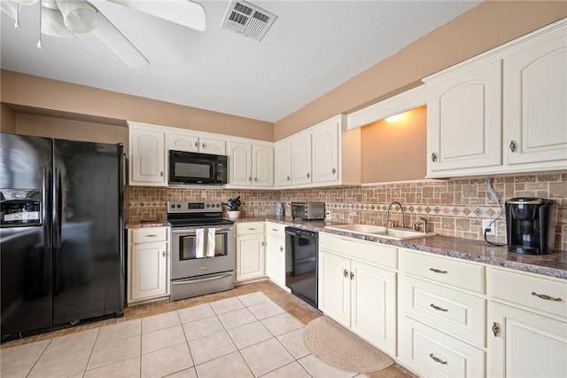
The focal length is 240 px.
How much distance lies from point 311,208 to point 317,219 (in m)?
0.20

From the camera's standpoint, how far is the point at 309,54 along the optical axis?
2.14m

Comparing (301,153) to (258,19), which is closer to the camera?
(258,19)

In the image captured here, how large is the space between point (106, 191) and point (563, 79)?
3.48 m

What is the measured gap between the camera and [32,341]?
207 centimetres

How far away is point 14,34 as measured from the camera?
1.88 meters

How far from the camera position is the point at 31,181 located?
6.92 feet

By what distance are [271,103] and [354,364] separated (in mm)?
2982

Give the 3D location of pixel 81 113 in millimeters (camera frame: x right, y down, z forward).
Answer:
(-2306, -863, 2717)

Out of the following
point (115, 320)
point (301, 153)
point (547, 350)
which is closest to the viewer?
point (547, 350)

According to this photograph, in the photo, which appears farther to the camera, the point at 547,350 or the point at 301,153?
the point at 301,153

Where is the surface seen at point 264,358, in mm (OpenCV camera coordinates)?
(-147, 1305, 1844)

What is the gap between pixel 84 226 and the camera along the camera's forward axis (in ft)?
7.60

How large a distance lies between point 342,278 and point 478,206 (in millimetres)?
1221

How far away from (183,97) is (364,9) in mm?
2363

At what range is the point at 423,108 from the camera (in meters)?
2.19

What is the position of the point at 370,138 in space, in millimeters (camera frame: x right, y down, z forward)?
(1007, -578, 2752)

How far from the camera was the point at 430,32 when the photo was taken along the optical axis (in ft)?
5.96

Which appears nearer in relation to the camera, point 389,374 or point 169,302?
point 389,374

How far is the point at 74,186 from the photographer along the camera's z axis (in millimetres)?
2275

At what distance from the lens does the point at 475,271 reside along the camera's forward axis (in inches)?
51.9

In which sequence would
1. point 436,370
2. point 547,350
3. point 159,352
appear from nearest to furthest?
point 547,350
point 436,370
point 159,352

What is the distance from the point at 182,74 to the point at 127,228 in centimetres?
178
